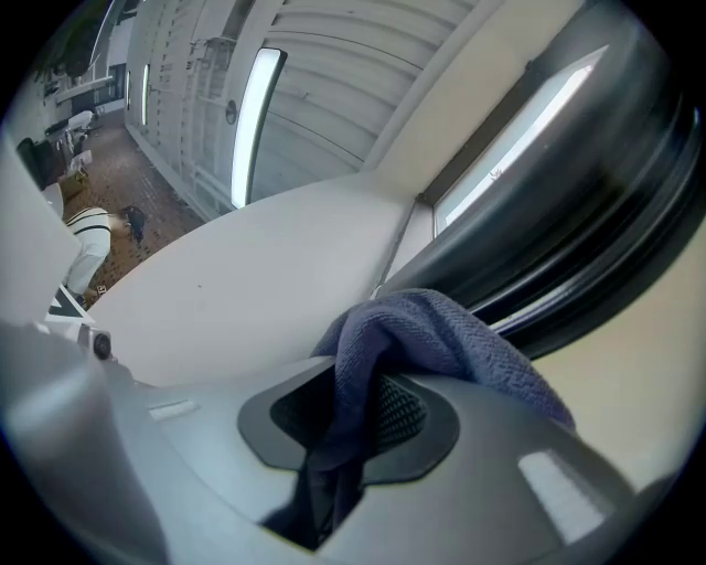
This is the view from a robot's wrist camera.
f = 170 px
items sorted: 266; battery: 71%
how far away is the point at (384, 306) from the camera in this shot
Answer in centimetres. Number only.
8.8
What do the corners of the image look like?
The corners are dark, as the wide-angle lens gives the picture a rounded edge.
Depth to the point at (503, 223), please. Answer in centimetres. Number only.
7.4
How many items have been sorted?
266 items have been sorted.
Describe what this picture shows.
A tilted fisheye view shows a bluish-purple cloth draped over a dark opening in a grey device, with a large white surface, a shiny black curved object and a room with a brick floor and ceiling lights beyond.
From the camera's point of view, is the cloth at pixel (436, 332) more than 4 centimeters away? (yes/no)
Yes
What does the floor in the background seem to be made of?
It seems to be made of reddish-brown brick.
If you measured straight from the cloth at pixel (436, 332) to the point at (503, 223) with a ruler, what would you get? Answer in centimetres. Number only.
7.4
